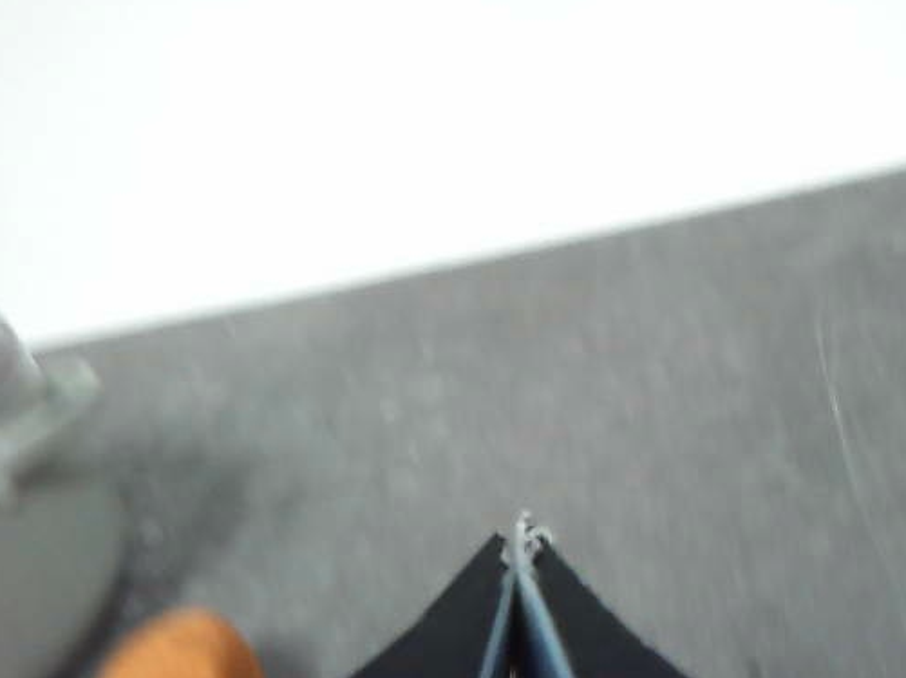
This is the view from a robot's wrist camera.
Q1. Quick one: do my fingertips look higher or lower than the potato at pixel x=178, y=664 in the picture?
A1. higher

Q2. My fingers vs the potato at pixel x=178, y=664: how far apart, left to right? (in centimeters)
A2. 12.4 cm to the left

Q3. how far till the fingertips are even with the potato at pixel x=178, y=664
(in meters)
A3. 0.125 m

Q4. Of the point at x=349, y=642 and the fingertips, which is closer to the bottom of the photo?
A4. the point at x=349, y=642

